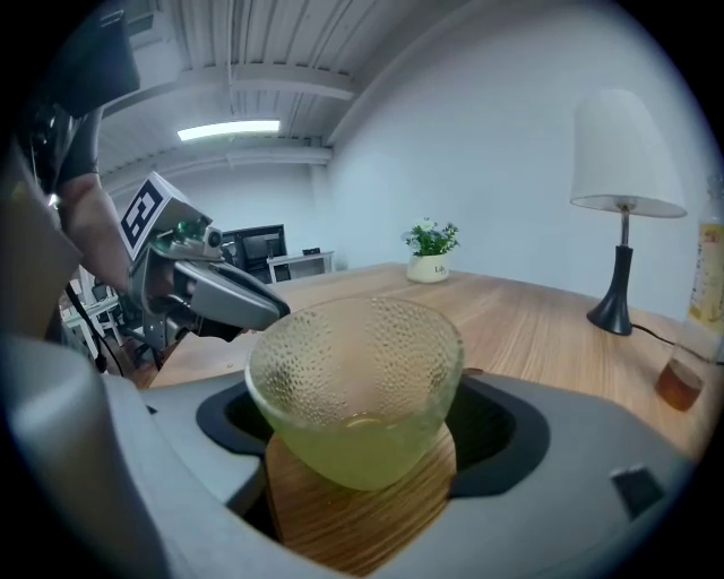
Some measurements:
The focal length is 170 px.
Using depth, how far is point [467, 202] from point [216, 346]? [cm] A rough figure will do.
138 cm
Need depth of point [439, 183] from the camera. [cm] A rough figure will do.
112 cm
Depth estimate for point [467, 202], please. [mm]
979 mm
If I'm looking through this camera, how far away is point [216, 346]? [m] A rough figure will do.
0.22 m
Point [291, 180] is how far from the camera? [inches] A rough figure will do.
117 in
